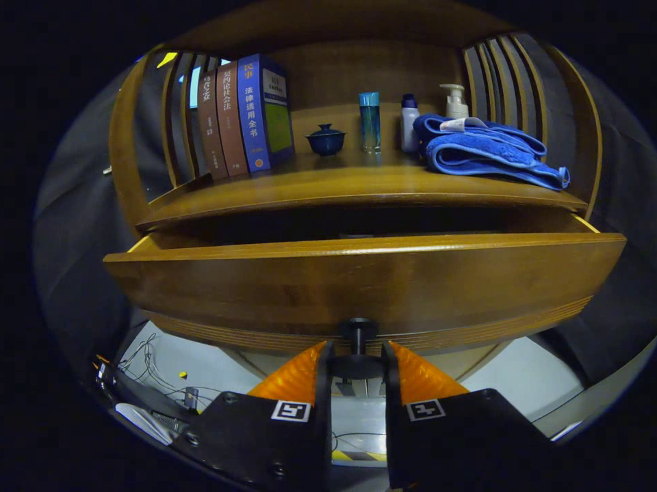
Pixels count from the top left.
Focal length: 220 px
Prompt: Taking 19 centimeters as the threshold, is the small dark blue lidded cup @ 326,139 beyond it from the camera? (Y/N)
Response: Y

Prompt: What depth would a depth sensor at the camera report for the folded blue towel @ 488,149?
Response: 18.5 centimeters

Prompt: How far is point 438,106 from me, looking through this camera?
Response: 41.1 centimeters

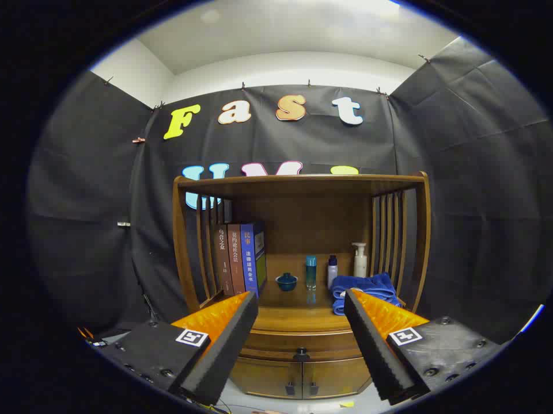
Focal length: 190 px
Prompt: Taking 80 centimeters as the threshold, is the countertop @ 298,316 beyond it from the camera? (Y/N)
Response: N

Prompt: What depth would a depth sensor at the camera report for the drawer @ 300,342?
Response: 37.2 centimeters

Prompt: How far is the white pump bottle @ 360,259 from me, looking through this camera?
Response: 66.2 centimeters

